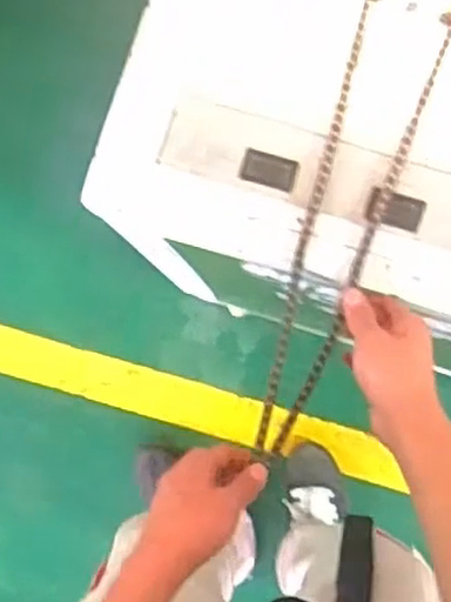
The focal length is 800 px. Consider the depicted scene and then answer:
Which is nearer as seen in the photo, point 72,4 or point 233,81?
point 233,81

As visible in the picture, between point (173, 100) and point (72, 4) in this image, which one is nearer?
point (173, 100)

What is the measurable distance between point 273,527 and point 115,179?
95.1 centimetres

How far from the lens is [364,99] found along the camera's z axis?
2.339 feet

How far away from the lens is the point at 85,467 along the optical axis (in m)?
1.566

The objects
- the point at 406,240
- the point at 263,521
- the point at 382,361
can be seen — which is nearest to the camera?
the point at 382,361

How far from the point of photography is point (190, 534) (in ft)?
1.907

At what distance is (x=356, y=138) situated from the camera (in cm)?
70.8

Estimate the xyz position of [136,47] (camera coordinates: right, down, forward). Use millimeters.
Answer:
(-81, -230, 735)

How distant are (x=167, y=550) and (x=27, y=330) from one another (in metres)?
1.219

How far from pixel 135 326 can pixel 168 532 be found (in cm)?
110.0

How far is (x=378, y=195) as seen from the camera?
2.267 feet

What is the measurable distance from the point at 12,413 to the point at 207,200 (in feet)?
3.462

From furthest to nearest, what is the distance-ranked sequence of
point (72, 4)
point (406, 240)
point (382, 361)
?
point (72, 4) → point (406, 240) → point (382, 361)

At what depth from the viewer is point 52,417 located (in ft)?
5.242

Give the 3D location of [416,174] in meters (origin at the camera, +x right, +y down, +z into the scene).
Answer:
(0.168, -0.111, 0.700)

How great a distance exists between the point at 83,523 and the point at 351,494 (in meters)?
0.522

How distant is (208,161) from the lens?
0.724m

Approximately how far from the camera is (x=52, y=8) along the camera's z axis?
1764 mm

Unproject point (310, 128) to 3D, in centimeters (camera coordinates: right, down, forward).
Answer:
(7.6, -15.3, 71.1)

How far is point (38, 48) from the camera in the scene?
1777 millimetres

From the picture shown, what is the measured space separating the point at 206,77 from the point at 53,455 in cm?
105.8

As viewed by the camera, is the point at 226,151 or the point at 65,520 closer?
the point at 226,151
